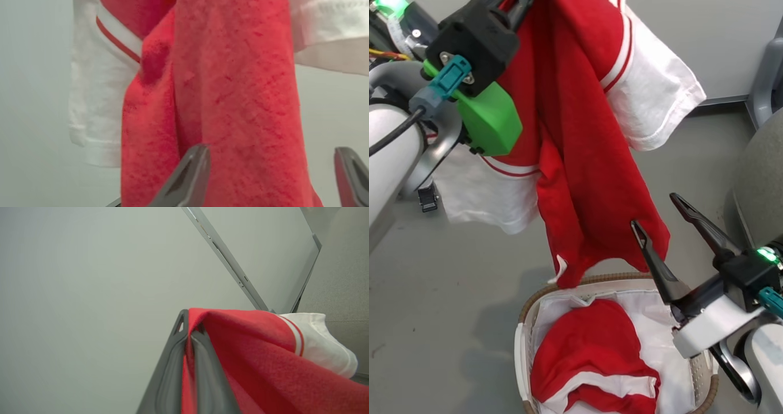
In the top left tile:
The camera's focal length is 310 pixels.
**Depth of the spot at pixel (347, 95) from the viewer? Roughly is fine.**
Approximately 520 mm

**At what distance from the camera does the spot at pixel (47, 185) appear? Roughly is fine.**
Approximately 617 mm

**Length of the straight line joining the spot at pixel (65, 60) and the spot at pixel (347, 95)? Roughly is fine.**
Approximately 499 mm

**From where this photo was taken, how far away is the spot at pixel (28, 22)? Roughly is fine.**
Approximately 542 mm

**How far is the spot at pixel (59, 156) away from the spot at pixel (28, 22)? Roughly is fine.**
Approximately 235 mm

**Along the viewing direction, how far away is the spot at pixel (41, 79)? Roughly is fine.**
Approximately 575 mm

